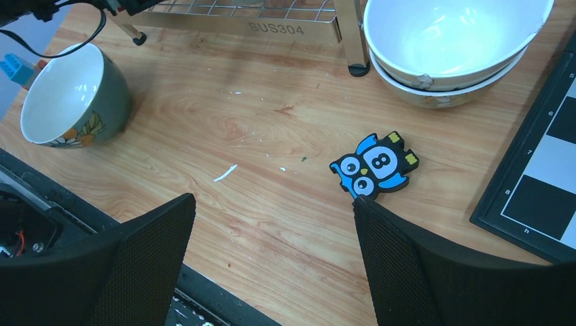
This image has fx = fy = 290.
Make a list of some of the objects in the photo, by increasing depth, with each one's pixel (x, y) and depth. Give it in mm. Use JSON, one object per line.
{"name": "black and white chessboard", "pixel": [529, 202], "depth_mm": 210}
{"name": "white ceramic bowl", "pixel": [420, 98], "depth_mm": 231}
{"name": "metal wire rack", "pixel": [329, 22], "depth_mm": 256}
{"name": "white ceramic bowl", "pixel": [426, 45], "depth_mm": 257}
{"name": "blue owl toy", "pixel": [377, 166], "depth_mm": 261}
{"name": "white ceramic bowl", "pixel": [81, 98], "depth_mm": 457}

